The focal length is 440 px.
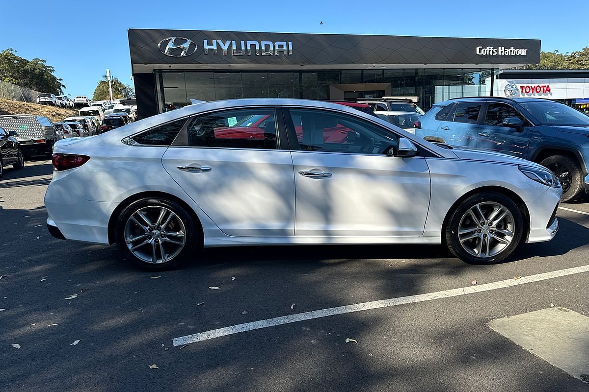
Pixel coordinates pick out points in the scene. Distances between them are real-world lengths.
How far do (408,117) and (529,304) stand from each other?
38.6ft

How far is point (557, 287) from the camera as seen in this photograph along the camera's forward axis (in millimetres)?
3977

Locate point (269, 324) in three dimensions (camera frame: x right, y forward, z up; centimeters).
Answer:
(-19, 335, -98)

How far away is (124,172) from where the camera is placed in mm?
4207

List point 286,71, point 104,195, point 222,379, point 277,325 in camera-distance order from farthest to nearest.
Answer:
point 286,71 > point 104,195 > point 277,325 > point 222,379

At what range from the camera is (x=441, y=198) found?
435cm

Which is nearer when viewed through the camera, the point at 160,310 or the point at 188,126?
the point at 160,310

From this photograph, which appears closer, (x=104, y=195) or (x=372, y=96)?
(x=104, y=195)

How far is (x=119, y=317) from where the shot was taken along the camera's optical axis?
349 cm

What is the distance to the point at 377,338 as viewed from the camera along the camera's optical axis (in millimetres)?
3125

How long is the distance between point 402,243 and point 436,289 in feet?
2.12

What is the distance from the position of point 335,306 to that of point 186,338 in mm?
1230

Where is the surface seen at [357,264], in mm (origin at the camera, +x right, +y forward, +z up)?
(664, 4633, -726)

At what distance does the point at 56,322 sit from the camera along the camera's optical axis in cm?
340

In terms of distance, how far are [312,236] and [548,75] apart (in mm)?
36934

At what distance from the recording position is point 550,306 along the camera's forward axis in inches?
142

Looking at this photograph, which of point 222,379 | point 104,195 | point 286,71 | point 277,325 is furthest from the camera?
point 286,71

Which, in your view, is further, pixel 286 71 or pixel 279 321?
pixel 286 71

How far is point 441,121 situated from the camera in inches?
375

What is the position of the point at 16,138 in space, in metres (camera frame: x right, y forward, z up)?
(-10.14, 15.94, 2.09)

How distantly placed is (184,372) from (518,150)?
7169mm

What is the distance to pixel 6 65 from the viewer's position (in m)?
66.5

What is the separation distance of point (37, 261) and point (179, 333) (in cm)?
262
